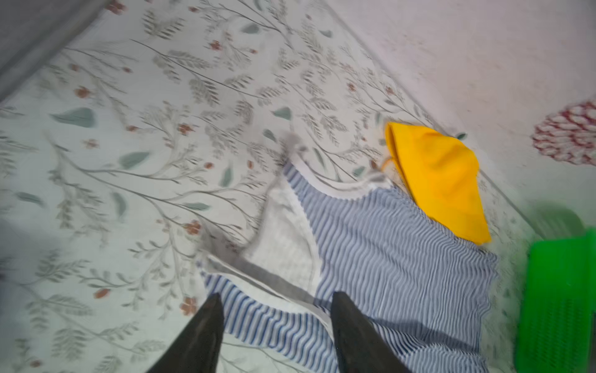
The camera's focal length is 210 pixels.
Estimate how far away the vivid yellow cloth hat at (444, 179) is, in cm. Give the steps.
Physical size ≈ 26.3 cm
Edge pixels: (416, 125), (479, 244)
Size in pixels = sqrt((479 - 416)^2 + (244 - 125)^2) = 135 px
Distance from the camera = focal length * physical size / size in pixels = 210 * 26.3 / 135 = 40.9 cm
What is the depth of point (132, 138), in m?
0.218
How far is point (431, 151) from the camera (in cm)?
38.0
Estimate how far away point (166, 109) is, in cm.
23.4
